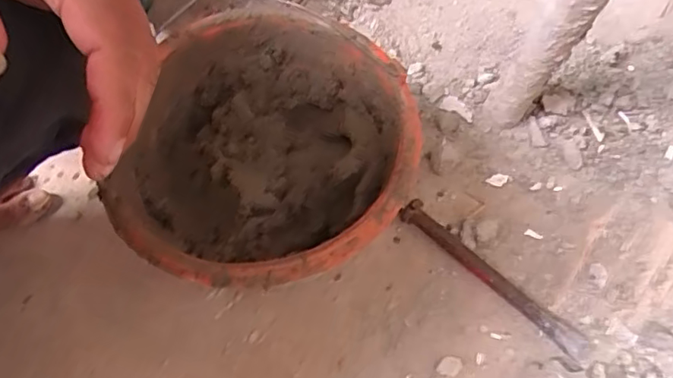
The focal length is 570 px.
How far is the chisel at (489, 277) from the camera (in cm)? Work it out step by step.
Opposite edges: (407, 205), (586, 357)
Physical span ≈ 22.1 cm
Span in the image = √((586 − 407)² + (357 − 205)²) = 235 px
Distance = focal length × physical span ÷ span in the image = 570 × 22.1 ÷ 235 = 53.6 cm
